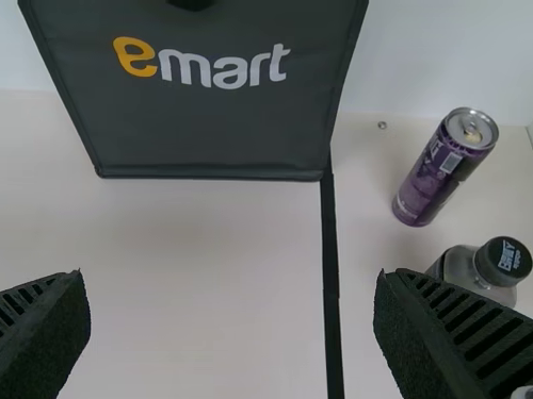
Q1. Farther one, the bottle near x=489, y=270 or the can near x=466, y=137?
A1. The can.

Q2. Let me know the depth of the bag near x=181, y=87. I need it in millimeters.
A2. 386 mm.

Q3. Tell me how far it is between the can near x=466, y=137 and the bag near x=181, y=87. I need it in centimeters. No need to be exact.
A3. 28 cm.

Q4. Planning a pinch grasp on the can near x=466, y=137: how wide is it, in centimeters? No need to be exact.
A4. 5 cm.

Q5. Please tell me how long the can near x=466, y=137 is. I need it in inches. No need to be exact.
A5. 6 in.

